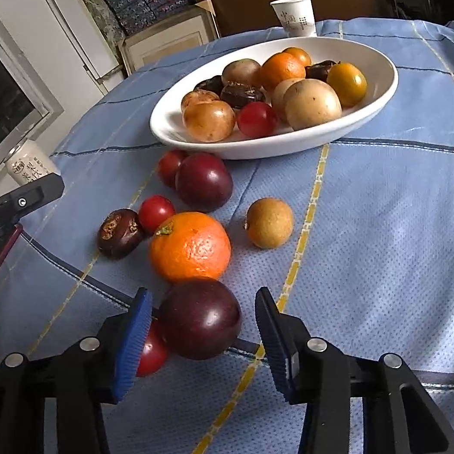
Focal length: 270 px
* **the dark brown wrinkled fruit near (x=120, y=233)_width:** 3.9 cm.
